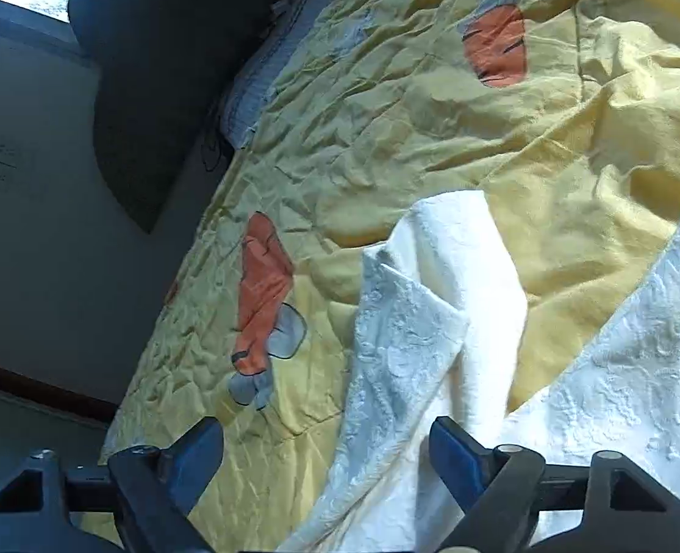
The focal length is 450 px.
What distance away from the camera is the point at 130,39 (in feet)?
3.419

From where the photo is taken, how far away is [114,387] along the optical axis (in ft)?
5.036

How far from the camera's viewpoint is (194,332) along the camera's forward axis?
500mm

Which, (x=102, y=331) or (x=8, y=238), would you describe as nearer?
(x=8, y=238)

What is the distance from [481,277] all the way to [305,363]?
0.145 m

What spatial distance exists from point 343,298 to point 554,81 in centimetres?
17.3

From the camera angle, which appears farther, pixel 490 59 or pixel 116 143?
pixel 116 143

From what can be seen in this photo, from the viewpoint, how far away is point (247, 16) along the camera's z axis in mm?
1122

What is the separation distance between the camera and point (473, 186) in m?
0.217

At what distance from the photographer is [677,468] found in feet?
0.303

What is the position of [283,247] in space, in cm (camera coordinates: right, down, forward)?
(-4.7, -2.4, 38.0)

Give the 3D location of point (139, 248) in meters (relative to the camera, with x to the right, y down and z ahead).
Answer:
(-0.633, -0.098, 1.352)

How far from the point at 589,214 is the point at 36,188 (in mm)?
1443

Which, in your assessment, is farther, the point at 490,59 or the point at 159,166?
the point at 159,166

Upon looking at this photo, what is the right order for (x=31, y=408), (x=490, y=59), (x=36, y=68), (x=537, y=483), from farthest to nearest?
(x=31, y=408)
(x=36, y=68)
(x=490, y=59)
(x=537, y=483)

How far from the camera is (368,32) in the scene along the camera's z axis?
1.305ft

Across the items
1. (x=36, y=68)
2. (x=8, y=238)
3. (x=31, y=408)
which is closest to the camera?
(x=36, y=68)

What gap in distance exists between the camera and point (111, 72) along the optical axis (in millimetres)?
1067

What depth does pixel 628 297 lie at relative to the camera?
0.131 m

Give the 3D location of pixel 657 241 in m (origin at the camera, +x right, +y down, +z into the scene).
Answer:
(0.109, -0.015, 0.130)

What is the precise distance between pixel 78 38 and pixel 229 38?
43.1 centimetres

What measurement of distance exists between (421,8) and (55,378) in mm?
1673

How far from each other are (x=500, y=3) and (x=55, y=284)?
1.486 m
